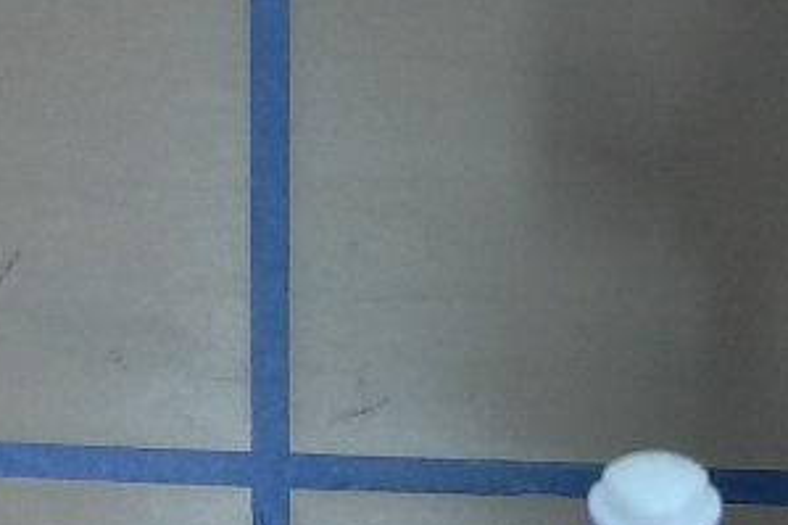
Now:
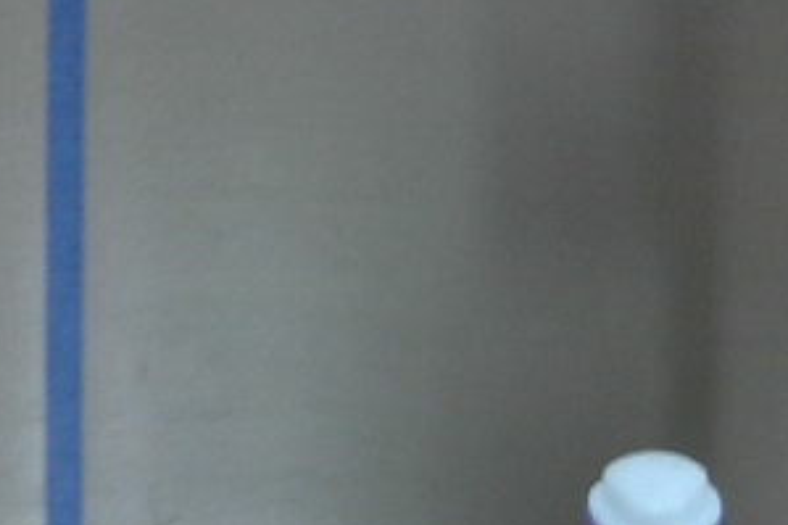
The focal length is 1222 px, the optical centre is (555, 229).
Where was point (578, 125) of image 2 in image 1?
out of view
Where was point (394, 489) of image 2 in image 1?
[610, 382]
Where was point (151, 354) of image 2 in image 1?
[360, 230]
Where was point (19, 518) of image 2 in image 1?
[224, 394]
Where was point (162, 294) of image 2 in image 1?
[372, 166]
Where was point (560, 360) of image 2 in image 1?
out of view
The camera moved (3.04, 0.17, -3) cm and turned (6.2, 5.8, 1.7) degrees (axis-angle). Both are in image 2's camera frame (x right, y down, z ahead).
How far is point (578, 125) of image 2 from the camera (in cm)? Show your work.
In image 1: out of view, so can't triangulate
Depth ≈ 35.4 cm
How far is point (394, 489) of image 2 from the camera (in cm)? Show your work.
In image 1: (610, 382)
Lens distortion: small
With the camera's turn undone = (610, 382) rotated by (-6.2, -5.8, -1.7) degrees = (493, 519)
Disparity in x = 493 − 394 = 99 px
Pixels from centre = 493 − 555 = -62 px
Depth = (focal length × move right − pixels from centre × move ahead) ÷ disparity = (1222 × 3.04 − (-62) × (-3)) ÷ 99 = (3714.88 − 186) ÷ 99 = 3528.88 ÷ 99 = 35.6 cm
